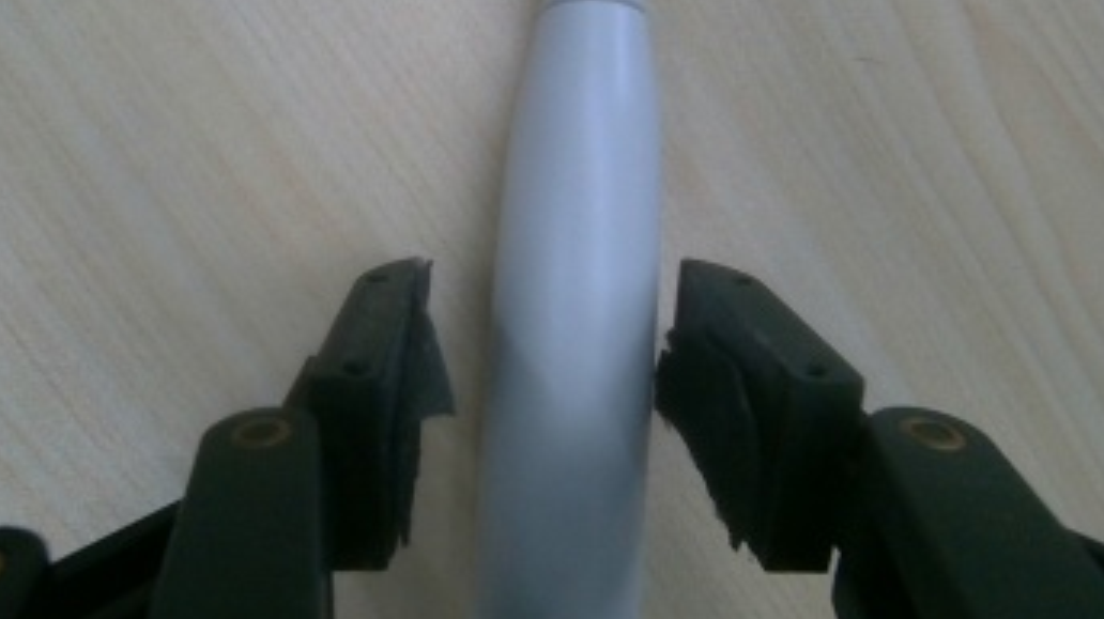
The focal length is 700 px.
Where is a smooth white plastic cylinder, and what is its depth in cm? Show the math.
Pixel: (576, 290)
Edge pixels: (496, 316), (653, 325)
Span in the image = sqrt((653 - 496)^2 + (325 - 316)^2) = 157 px
True span: about 2.0 cm
Depth = focal length * true span / span in the image = 700 * 2.0 / 157 = 8.9 cm
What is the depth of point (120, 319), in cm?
11.1
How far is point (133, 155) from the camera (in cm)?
11.1
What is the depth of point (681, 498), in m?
0.123
